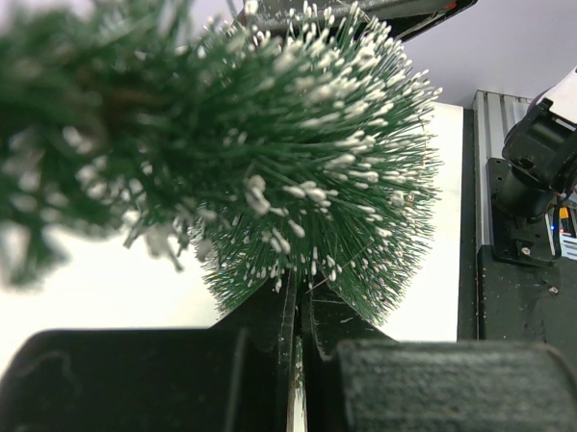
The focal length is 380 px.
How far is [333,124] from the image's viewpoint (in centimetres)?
8.8

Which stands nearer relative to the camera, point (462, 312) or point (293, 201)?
point (293, 201)

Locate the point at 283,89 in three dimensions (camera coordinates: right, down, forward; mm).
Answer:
(-1, -27, 82)

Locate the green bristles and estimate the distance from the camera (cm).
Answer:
(310,159), 8.7 cm

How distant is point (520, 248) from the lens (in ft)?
1.506

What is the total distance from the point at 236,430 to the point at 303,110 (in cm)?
6.5

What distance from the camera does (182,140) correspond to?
77 mm

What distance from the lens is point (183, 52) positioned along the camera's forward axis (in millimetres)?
74

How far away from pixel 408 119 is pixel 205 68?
2.23 inches

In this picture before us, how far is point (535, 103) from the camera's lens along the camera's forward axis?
426 mm

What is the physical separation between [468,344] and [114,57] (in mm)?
73

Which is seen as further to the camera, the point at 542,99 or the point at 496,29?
the point at 496,29

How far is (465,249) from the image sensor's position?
479mm

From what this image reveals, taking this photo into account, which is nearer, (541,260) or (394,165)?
(394,165)

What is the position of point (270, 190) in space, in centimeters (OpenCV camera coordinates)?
(-0.4, -0.6, 8.4)

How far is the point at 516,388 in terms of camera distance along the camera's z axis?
3.0cm

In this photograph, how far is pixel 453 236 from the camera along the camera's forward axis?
0.489m

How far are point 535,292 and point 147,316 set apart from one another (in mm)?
440
